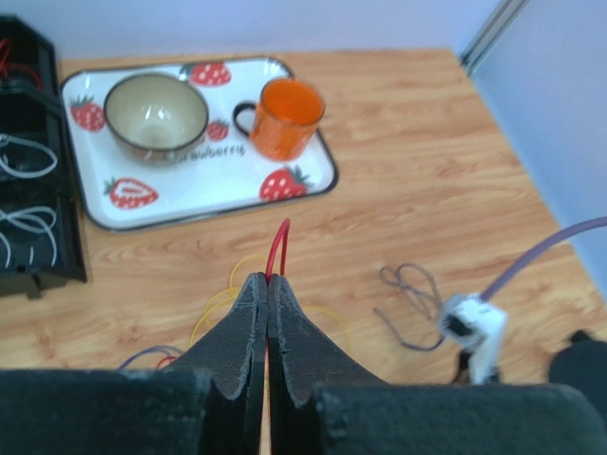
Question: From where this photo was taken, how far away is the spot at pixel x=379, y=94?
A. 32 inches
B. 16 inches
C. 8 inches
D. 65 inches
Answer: A

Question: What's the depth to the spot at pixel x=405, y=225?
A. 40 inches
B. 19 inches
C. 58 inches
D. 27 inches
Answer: D

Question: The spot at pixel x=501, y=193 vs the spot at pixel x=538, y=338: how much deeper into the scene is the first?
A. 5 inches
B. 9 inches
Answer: A

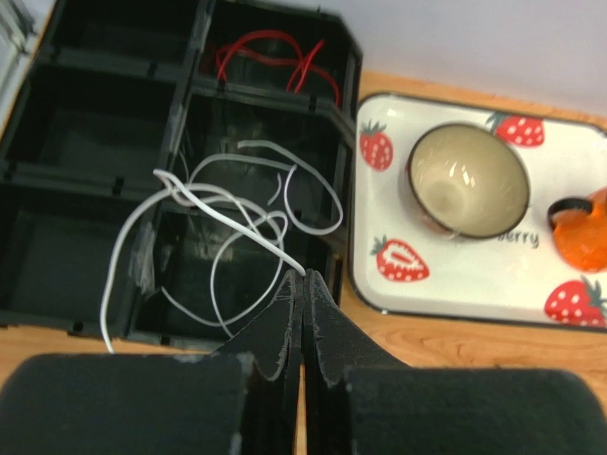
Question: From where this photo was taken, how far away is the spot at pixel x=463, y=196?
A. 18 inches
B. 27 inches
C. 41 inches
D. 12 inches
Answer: A

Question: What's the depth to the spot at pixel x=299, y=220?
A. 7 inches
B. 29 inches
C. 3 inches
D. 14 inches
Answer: D

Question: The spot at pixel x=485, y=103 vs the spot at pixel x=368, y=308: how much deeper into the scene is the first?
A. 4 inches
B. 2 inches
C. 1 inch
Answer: A

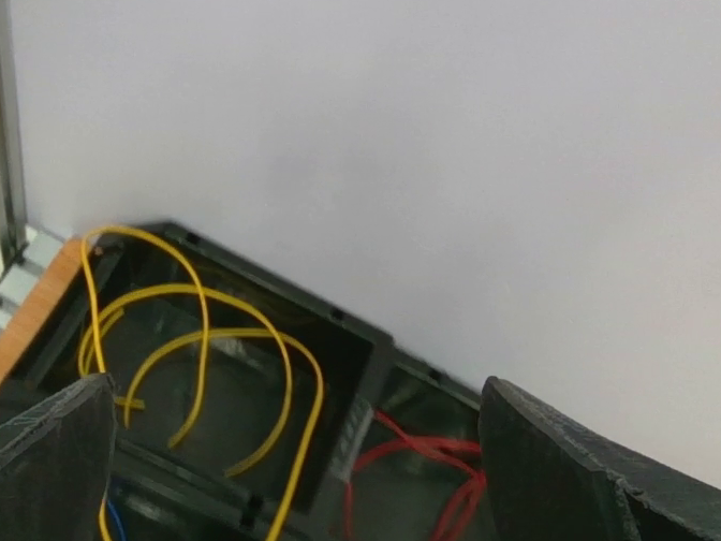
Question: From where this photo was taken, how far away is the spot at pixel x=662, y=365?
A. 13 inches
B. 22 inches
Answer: A

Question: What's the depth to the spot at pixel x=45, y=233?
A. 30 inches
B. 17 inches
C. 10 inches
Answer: B

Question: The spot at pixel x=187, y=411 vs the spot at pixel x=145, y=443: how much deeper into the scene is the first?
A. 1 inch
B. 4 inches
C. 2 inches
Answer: B

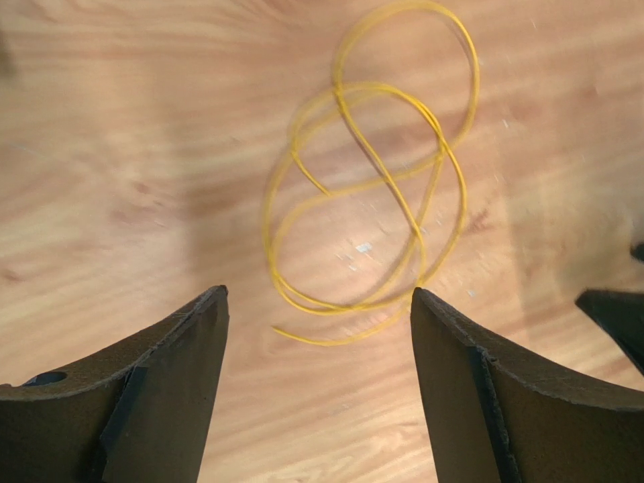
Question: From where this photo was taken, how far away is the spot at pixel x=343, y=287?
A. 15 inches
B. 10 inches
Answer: B

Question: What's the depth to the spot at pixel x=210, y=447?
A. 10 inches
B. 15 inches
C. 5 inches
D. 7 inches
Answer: A

